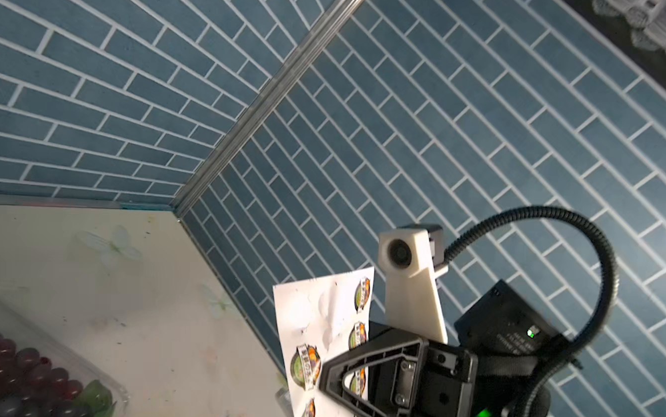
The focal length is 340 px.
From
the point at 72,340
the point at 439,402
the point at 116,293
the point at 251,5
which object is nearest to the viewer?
the point at 439,402

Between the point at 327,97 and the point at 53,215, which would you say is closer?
the point at 53,215

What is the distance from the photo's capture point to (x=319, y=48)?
0.76m

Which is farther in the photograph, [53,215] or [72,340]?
[53,215]

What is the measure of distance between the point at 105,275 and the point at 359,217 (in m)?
0.49

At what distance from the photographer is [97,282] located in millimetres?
494

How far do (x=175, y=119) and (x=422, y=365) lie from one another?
1.996ft

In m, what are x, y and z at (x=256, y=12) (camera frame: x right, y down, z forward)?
(-0.137, -0.320, 0.605)

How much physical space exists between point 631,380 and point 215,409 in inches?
27.76

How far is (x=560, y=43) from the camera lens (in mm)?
645

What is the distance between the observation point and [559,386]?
621mm

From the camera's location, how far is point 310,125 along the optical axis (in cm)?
77.0

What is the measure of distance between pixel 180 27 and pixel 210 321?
1.607ft

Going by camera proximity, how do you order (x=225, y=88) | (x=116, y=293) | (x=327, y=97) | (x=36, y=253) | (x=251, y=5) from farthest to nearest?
(x=327, y=97) > (x=225, y=88) > (x=251, y=5) > (x=116, y=293) > (x=36, y=253)

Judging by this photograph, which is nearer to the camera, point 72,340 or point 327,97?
point 72,340

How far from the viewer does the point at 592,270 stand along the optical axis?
0.62 metres

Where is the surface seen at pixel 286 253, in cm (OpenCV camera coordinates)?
(-11.2, 10.3, 77.7)

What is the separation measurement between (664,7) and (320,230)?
2.182ft

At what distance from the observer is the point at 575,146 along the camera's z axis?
0.63 metres

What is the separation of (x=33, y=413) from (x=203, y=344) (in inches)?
13.06

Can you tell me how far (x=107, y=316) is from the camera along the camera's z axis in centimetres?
47.2

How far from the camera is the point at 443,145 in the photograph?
2.271 feet

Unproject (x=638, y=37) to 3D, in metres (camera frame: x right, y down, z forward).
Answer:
(0.492, -0.257, 0.607)
